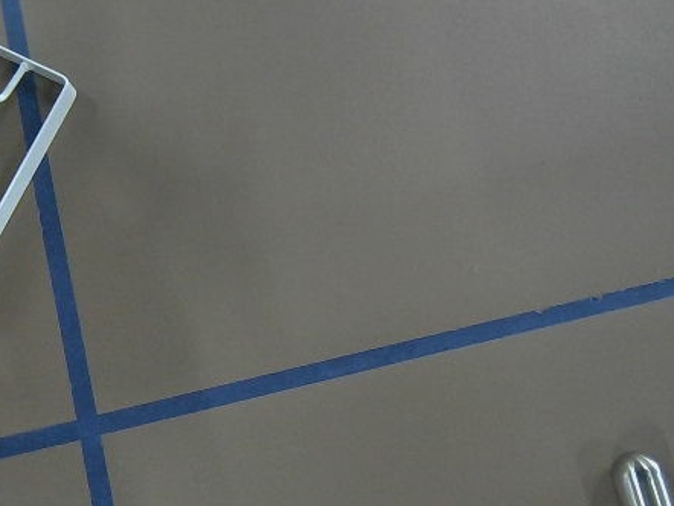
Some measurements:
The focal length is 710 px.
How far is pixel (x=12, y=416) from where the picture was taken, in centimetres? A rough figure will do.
Looks like 35 centimetres.
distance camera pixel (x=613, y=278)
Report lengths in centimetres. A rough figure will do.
Maybe 37 centimetres.
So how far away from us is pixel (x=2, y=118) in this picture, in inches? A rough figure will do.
About 15 inches from the camera.
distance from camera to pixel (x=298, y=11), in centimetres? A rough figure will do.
About 39 centimetres from the camera.
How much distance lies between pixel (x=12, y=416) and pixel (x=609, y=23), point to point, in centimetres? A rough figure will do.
Looks like 38 centimetres.
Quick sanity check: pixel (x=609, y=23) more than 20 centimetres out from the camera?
Yes
